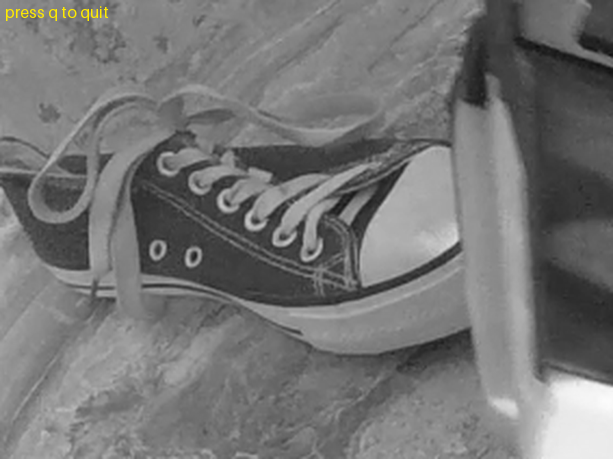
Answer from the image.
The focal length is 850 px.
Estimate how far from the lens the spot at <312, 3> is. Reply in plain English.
It's roughly 517 millimeters from the lens.
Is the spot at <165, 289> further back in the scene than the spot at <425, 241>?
yep
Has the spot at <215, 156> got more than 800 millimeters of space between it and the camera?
nope
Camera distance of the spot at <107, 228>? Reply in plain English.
Looks like 348 millimeters.
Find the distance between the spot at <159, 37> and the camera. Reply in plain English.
Maybe 577 millimeters.
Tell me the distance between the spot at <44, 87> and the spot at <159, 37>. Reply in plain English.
Approximately 84 millimeters.
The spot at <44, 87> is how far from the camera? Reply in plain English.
Somewhere near 533 millimeters.
